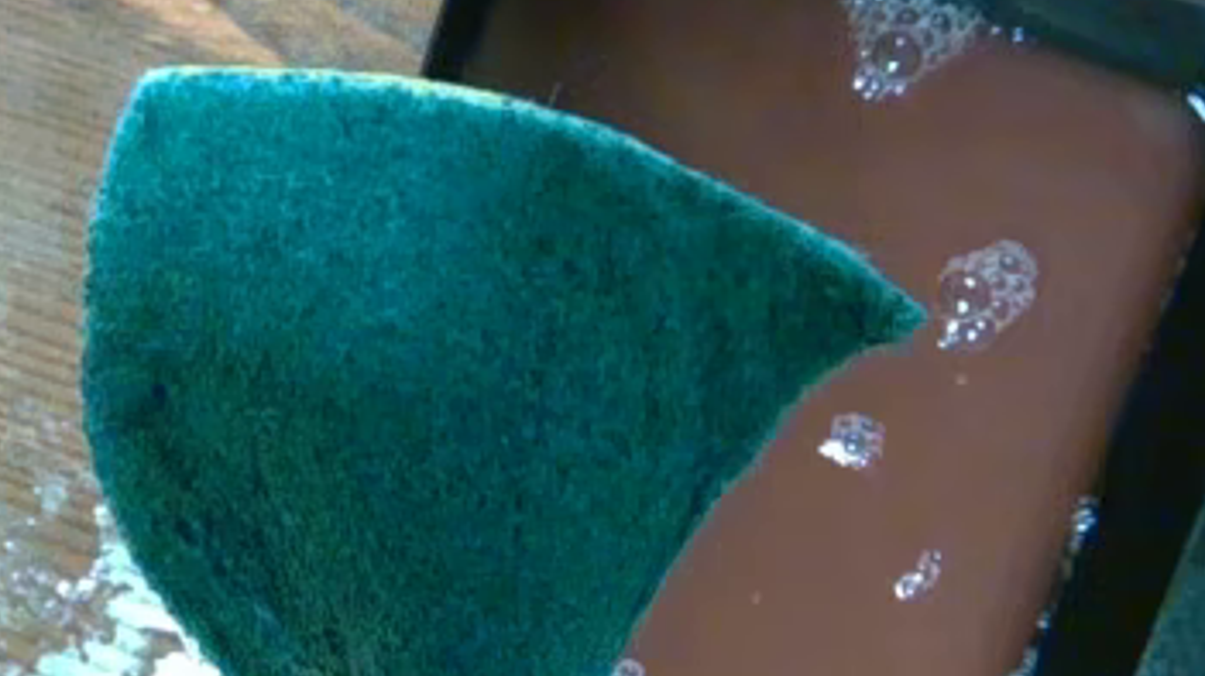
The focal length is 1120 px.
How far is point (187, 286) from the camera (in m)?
0.095
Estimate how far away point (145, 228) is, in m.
0.096
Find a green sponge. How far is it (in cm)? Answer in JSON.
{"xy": [465, 334], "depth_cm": 8.8}
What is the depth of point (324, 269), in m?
0.091
